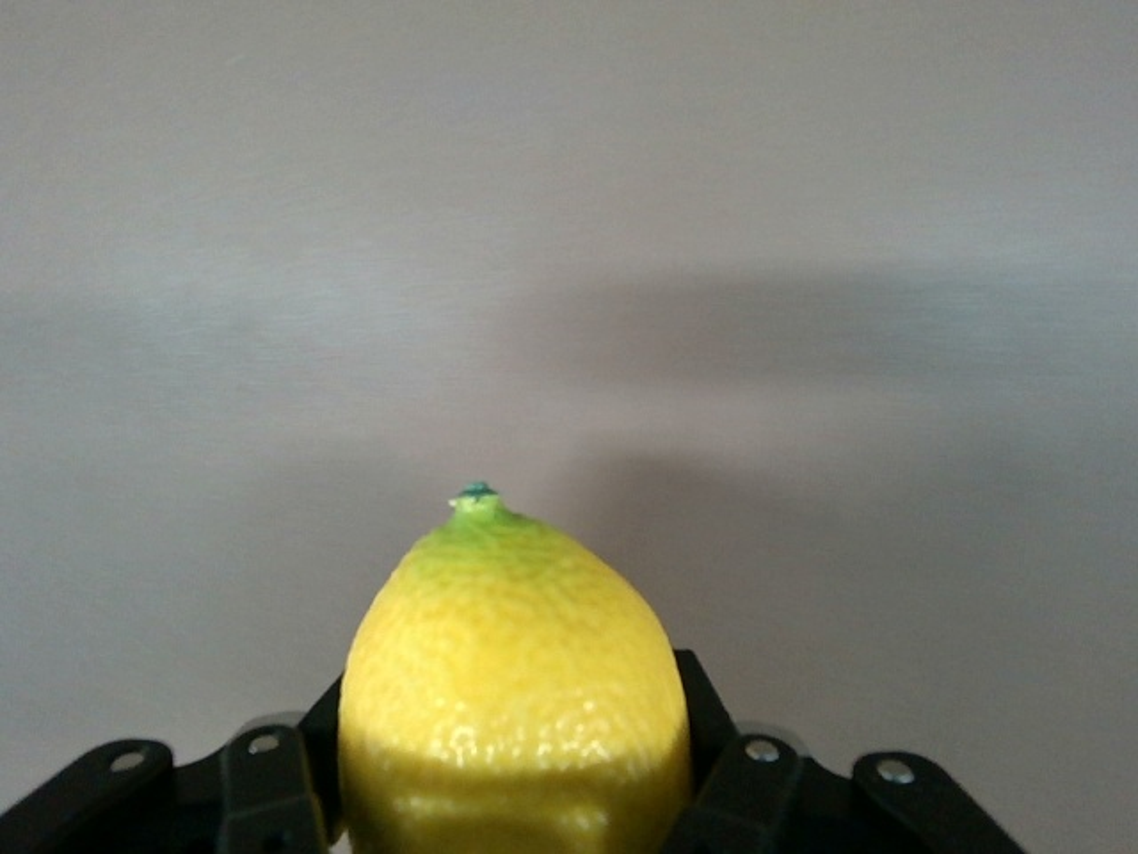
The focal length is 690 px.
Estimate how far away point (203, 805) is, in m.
0.106
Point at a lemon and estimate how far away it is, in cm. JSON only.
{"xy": [516, 712], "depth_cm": 10.1}
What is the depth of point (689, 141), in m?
0.194
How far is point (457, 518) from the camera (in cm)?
12.9
